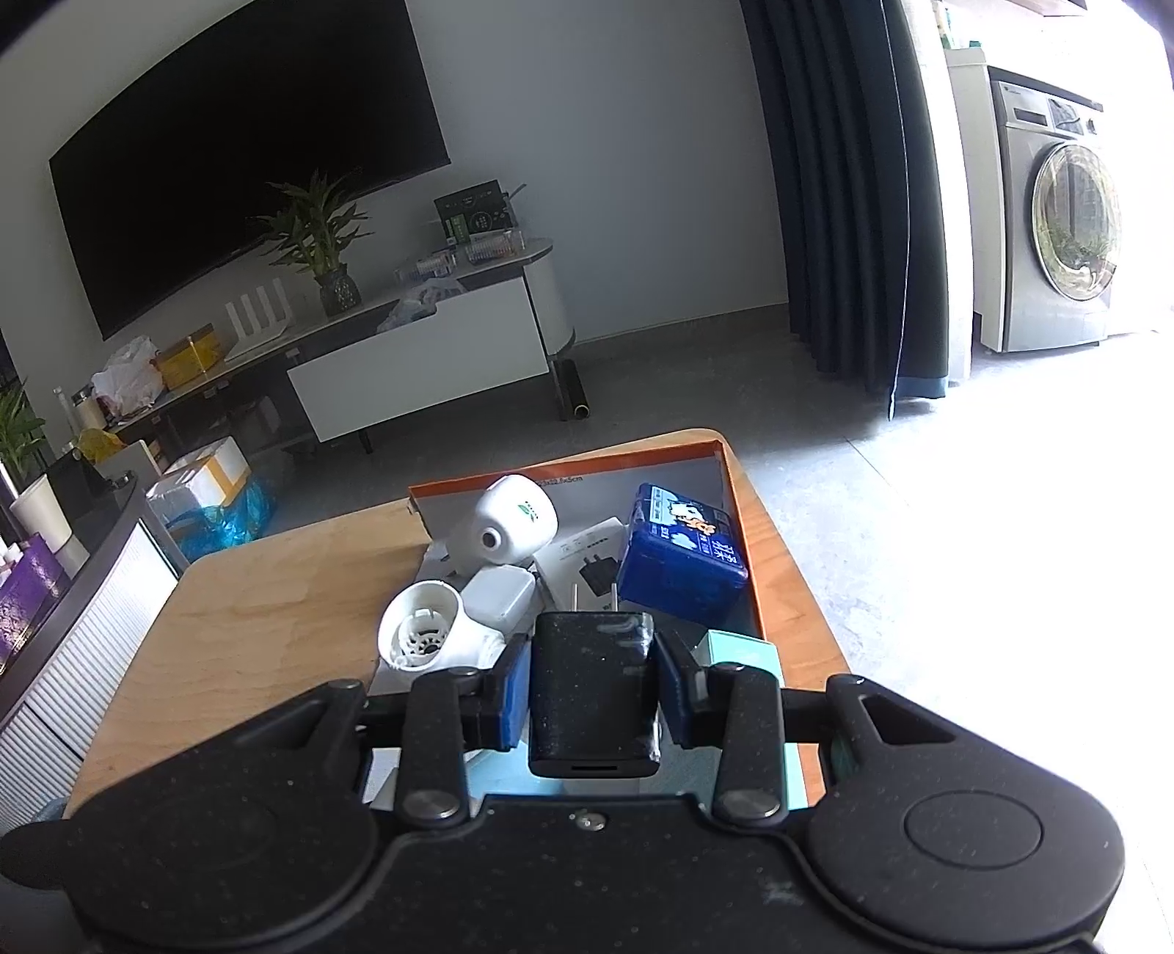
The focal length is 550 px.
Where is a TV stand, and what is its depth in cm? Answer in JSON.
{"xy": [412, 346], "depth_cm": 110.7}
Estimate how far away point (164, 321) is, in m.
1.311
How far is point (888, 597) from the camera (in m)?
0.717
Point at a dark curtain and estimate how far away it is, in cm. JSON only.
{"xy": [844, 184], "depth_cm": 92.3}
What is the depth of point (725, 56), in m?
1.060
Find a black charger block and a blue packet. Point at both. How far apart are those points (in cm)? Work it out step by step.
Black charger block: at (593, 698), depth ≈ 11.6 cm
Blue packet: at (683, 555), depth ≈ 24.4 cm
Difference across the image ≈ 4.7 cm
Depth difference = 24.4 − 11.6 = 12.8 cm
Distance = √(difference across the image² + depth difference²) = √(4.7² + 12.8²) = 13.6 cm
